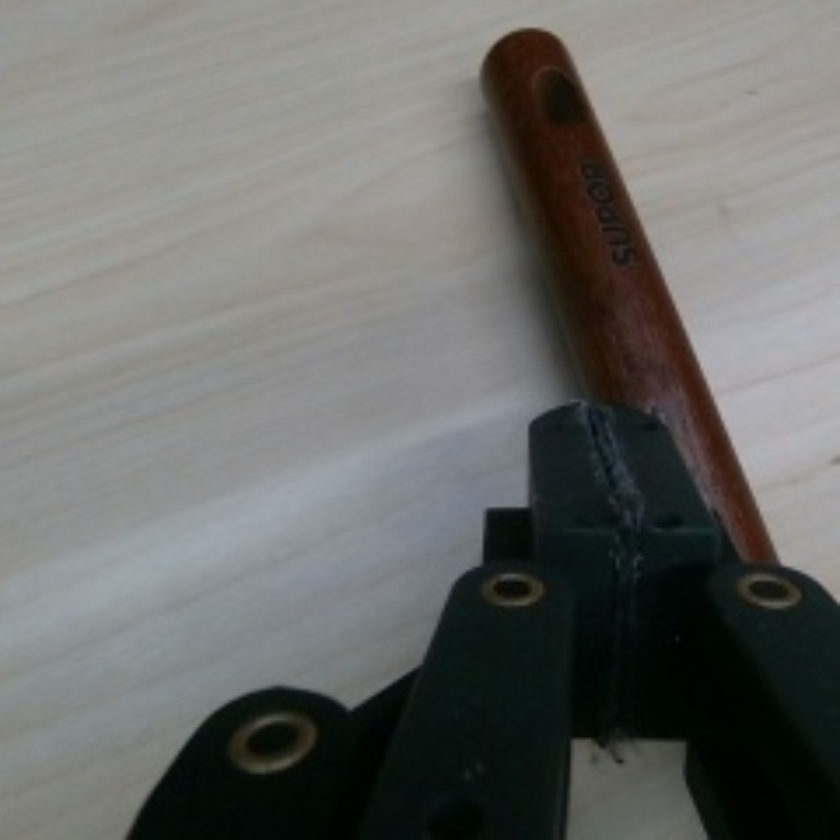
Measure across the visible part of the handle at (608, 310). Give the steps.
Physical size ≈ 1.6 cm
Opposite edges: (567, 328), (667, 286)
Apparent size = √((667 - 567)² + (328 - 286)²) = 108 px
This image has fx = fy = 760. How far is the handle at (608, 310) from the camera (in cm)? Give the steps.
Distance = focal length · physical size / apparent size = 760 · 1.6 / 108 = 11.3 cm
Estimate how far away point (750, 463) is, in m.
0.125
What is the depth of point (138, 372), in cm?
12.4
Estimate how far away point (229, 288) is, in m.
0.132
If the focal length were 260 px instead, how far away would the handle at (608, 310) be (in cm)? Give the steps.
Distance = focal length · physical size / apparent size = 260 · 1.6 / 108 = 3.9 cm
